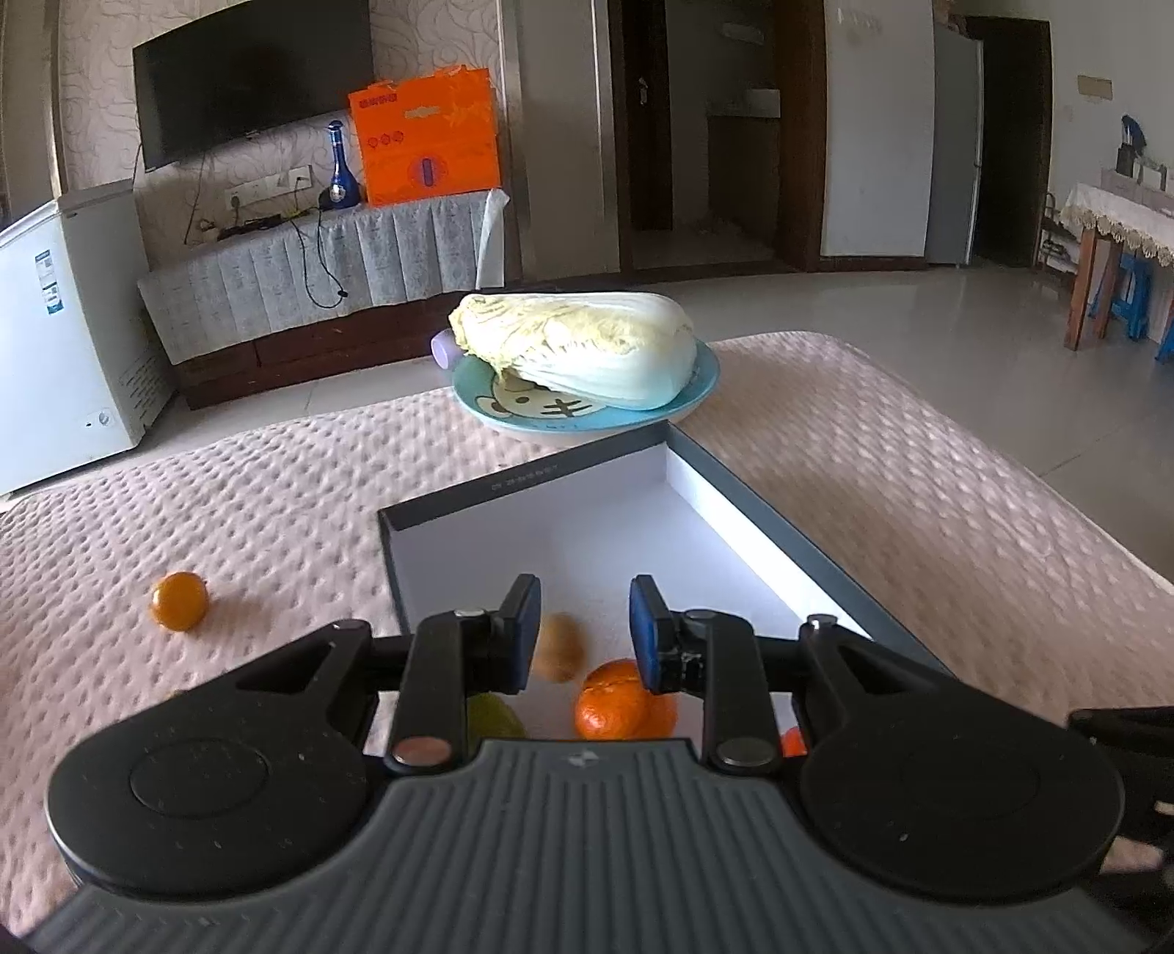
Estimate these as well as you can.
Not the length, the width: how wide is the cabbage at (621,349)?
About 7.5 centimetres.
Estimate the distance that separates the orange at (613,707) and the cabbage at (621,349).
~24.5 centimetres
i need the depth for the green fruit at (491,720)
The green fruit at (491,720) sits about 18.7 centimetres away.
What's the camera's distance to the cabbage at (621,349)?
Somewhere near 36.4 centimetres.
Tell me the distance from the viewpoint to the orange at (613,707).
Roughly 18.0 centimetres from the viewpoint.
